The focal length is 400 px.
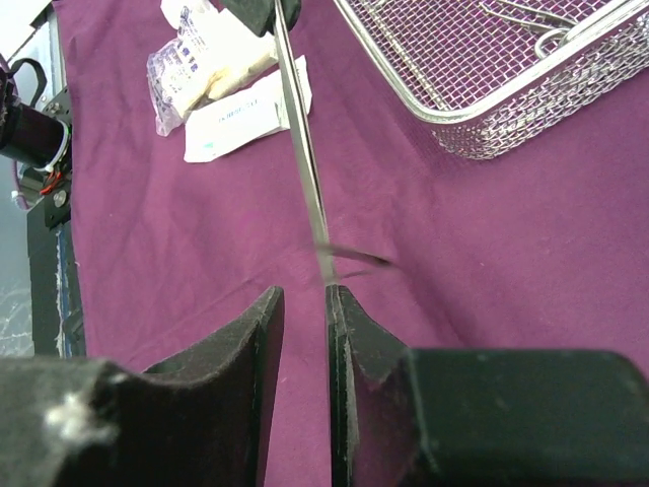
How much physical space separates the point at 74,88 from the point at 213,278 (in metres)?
0.367

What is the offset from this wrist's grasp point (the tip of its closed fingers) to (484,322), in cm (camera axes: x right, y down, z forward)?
(9.2, 2.3, 6.0)

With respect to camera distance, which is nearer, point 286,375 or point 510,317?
point 510,317

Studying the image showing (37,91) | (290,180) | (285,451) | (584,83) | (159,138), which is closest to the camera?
(584,83)

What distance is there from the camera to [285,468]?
0.240 m

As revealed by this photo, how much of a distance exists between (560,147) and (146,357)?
0.323 metres

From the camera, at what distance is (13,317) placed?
43.6 cm

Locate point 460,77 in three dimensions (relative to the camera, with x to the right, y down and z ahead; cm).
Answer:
(8.6, -10.8, 25.1)

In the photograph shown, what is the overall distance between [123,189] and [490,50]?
13.53 inches

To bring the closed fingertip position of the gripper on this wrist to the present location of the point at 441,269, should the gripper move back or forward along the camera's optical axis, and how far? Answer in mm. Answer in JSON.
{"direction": "forward", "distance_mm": 77}

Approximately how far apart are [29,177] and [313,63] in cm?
40.7

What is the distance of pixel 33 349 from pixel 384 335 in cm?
44.3

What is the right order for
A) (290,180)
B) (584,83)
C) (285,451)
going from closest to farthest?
(584,83) → (285,451) → (290,180)

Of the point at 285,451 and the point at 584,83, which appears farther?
the point at 285,451

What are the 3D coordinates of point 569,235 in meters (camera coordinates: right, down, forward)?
(0.125, -0.006, 0.203)

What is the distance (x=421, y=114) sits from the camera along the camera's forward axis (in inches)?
7.35

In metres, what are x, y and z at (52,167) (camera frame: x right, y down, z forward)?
(-0.313, -0.091, 0.452)

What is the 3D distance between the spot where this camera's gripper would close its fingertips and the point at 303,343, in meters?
0.117

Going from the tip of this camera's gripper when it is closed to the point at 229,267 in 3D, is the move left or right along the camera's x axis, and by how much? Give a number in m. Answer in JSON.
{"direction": "left", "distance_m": 0.064}

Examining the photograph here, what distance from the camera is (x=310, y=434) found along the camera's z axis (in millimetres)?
238

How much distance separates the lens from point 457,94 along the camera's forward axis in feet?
0.829

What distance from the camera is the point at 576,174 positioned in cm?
20.9

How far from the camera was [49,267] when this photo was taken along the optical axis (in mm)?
425

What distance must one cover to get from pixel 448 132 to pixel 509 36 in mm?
105

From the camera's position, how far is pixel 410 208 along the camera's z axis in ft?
0.805

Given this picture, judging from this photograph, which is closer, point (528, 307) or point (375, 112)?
point (528, 307)

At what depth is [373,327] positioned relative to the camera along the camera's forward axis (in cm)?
9.9
